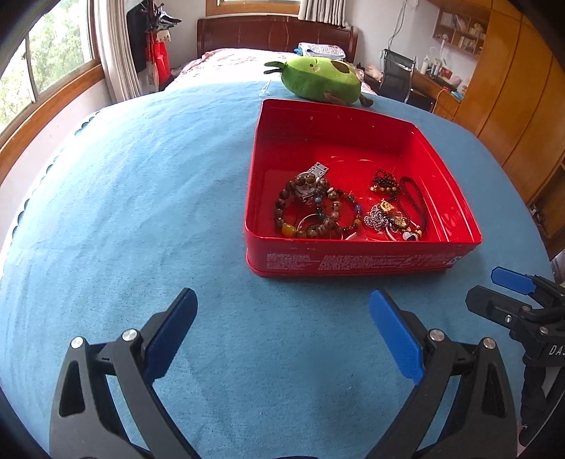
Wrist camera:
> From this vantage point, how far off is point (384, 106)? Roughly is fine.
18 in.
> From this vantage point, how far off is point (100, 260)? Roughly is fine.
7 in.
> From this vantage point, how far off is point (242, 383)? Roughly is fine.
6 in.
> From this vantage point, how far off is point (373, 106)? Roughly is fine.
18 in.
